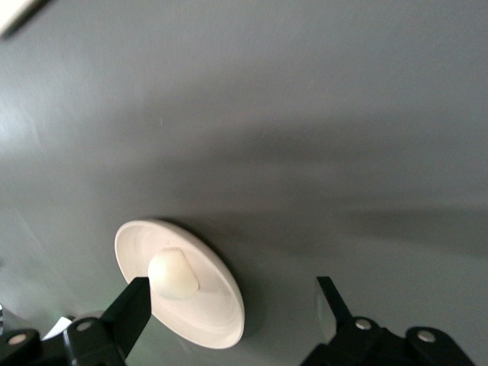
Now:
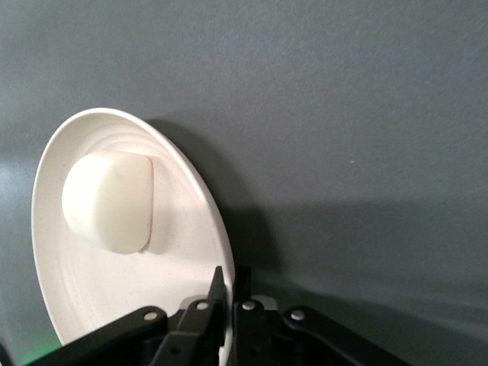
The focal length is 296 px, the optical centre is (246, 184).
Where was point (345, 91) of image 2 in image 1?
[253, 216]
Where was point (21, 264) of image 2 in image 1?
[85, 273]
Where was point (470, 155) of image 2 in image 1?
[300, 244]
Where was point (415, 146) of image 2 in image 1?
[282, 239]
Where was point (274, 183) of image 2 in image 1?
[232, 245]
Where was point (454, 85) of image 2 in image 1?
[290, 221]
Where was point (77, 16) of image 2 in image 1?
[101, 150]
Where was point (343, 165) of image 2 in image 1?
[258, 242]
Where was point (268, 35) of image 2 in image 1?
[215, 187]
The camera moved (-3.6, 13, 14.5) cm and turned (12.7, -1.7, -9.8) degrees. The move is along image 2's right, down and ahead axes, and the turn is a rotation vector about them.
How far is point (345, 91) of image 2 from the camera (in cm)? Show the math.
In image 1: (253, 216)
Lens distortion: small
Without the rotation = (253, 216) rotated by (-12.7, 1.7, 9.8) degrees = (251, 286)
Shift in y = 286 - 91 = 195 px
Pixels from centre = 286 - 184 = 102 px
Depth = (focal length × move down - pixels from centre × move ahead) / shift = (296 × 13 - 102 × 14.5) / 195 = (3848 - 1479) / 195 = 2369 / 195 = 12.1 cm
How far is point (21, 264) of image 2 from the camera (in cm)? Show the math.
In image 1: (85, 273)
Lens distortion: small
Without the rotation = (85, 273) rotated by (-12.7, 1.7, 9.8) degrees = (64, 317)
Shift in y = 317 - 264 = 53 px
Pixels from centre = 317 - 184 = 133 px
Depth = (focal length × move down - pixels from centre × move ahead) / shift = (296 × 13 - 133 × 14.5) / 53 = (3848 - 1928.5) / 53 = 1919.5 / 53 = 36.2 cm
